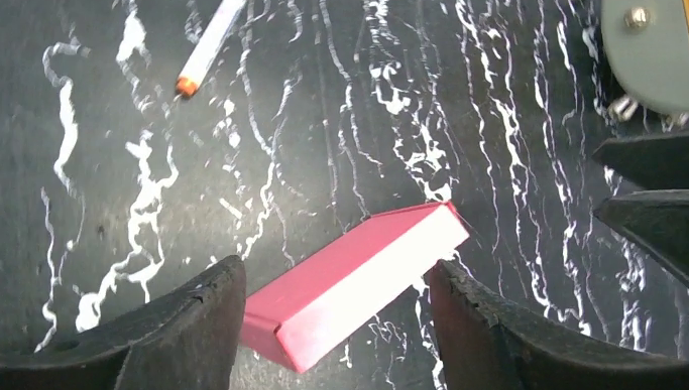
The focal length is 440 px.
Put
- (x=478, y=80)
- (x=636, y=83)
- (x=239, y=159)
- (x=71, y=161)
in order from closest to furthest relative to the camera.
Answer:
(x=71, y=161)
(x=239, y=159)
(x=478, y=80)
(x=636, y=83)

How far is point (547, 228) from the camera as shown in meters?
0.415

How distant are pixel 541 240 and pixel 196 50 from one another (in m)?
0.335

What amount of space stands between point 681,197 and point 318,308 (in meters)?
0.170

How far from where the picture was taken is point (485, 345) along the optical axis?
0.090 m

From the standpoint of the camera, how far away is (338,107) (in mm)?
326

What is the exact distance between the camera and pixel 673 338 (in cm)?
48.6

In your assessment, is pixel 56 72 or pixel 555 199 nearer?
pixel 56 72

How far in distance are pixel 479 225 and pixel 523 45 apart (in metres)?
0.201

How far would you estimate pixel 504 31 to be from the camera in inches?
17.09

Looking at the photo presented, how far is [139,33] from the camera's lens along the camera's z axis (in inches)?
10.52

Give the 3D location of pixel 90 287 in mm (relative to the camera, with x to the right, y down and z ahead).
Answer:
(-137, 50, 231)

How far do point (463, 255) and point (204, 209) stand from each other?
0.210 meters

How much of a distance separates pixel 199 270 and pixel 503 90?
321 millimetres

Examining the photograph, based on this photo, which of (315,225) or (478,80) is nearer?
(315,225)

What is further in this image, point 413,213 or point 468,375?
point 413,213

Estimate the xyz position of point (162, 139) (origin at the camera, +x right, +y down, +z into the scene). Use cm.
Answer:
(-10.9, -3.3, 26.3)

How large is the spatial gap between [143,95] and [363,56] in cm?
16.6

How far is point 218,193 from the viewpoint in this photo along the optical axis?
0.893 ft

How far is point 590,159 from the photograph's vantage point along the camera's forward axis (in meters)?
0.467

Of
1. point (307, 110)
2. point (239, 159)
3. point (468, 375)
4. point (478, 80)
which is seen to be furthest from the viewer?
point (478, 80)

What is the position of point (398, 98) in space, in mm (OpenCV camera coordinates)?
(44, -77, 355)

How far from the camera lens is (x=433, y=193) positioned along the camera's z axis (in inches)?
13.97
